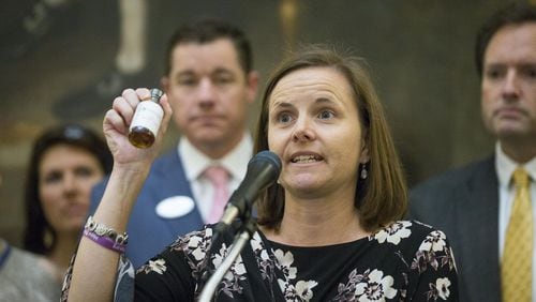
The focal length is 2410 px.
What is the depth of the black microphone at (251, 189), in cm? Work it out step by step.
Edge pixels: (267, 150), (225, 230)
Real size across the view: about 24.3 cm
Apparent size = sqrt((267 - 225)^2 + (230 - 150)^2) = 90 px
Distance = focal length * real size / apparent size = 2410 * 24.3 / 90 = 650.7 cm
